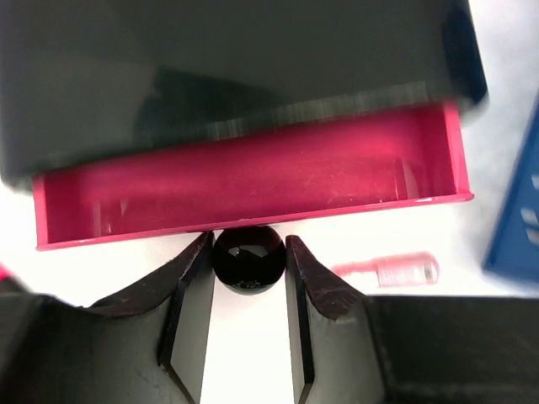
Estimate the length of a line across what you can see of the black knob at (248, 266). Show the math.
True size ≈ 2.8 cm
Opposite edges: (248, 227), (248, 294)
Size in pixels = 294 − 227 = 67 px
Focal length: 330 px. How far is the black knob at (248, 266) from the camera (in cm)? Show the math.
Distance from the camera = focal length × true size ÷ size in pixels = 330 × 2.8 ÷ 67 = 13.8 cm
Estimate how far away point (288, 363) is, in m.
0.28
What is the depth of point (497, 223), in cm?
27.0
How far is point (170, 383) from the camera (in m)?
0.08
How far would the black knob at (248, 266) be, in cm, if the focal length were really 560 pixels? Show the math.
Distance from the camera = focal length × true size ÷ size in pixels = 560 × 2.8 ÷ 67 = 23.4 cm
